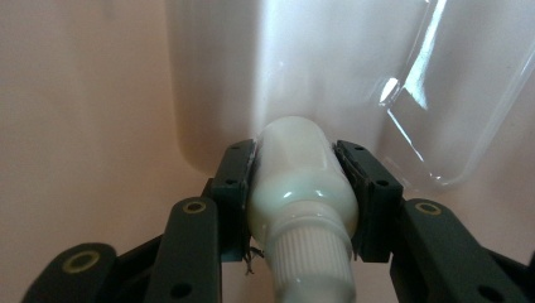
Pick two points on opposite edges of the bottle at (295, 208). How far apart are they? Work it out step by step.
Physical size ≈ 3.1 cm
Endpoints: (247, 207), (357, 210)
Size in pixels = sqrt((357 - 247)^2 + (210 - 207)^2) = 110 px
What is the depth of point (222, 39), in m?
0.113
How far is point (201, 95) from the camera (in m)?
0.127
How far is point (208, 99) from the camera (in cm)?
12.8
